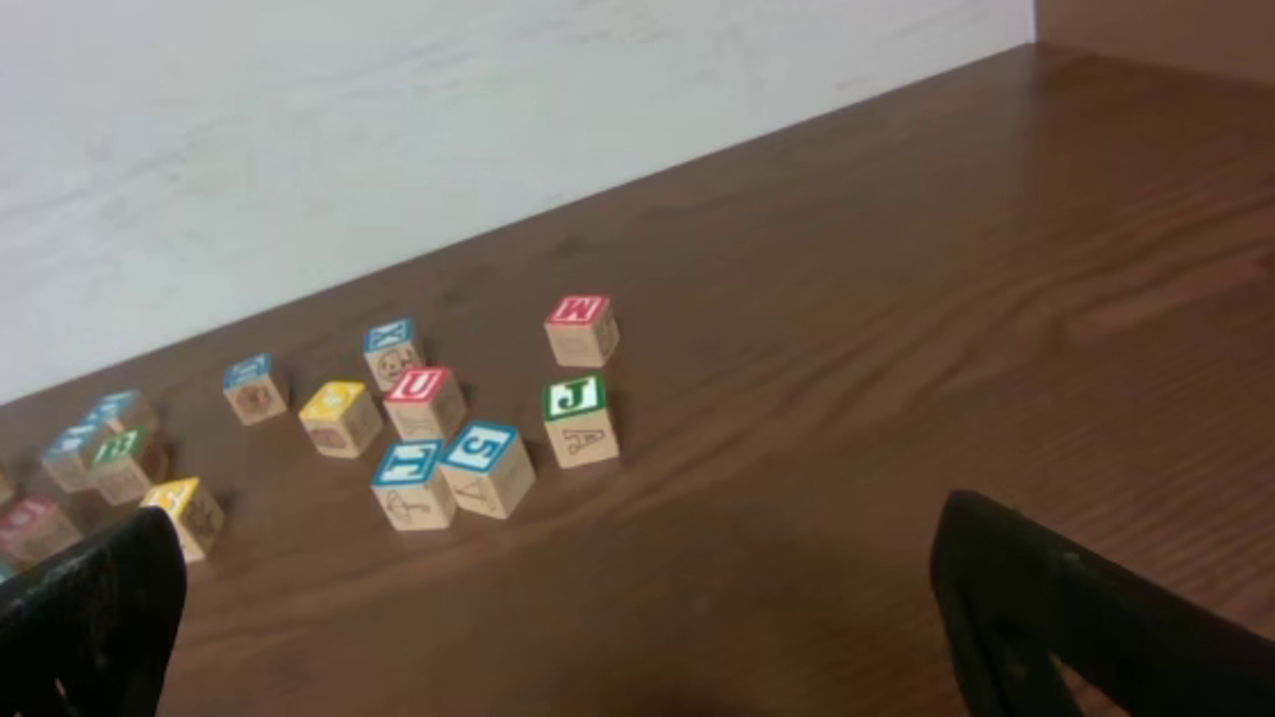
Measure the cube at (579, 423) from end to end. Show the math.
Physical span ≈ 4.0 cm
Edges: (570, 381), (588, 464)
Span in pixels = sqrt((588 - 570)^2 + (464 - 381)^2) = 85 px
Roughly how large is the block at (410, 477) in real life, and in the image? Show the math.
Physical span ≈ 4.1 cm
Edges: (403, 441), (421, 528)
Span in pixels = sqrt((421 - 403)^2 + (528 - 441)^2) = 89 px
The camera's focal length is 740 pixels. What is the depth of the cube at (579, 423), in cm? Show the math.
Depth = focal length * physical span / span in pixels = 740 * 4.0 / 85 = 34.8 cm
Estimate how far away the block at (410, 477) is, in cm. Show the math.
Depth = focal length * physical span / span in pixels = 740 * 4.1 / 89 = 34.1 cm
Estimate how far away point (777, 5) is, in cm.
59.2
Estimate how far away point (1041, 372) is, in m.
0.32
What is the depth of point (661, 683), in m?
0.25
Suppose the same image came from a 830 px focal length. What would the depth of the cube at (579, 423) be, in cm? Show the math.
Depth = focal length * physical span / span in pixels = 830 * 4.0 / 85 = 39.1 cm
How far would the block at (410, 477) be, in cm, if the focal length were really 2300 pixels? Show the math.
Depth = focal length * physical span / span in pixels = 2300 * 4.1 / 89 = 106.0 cm
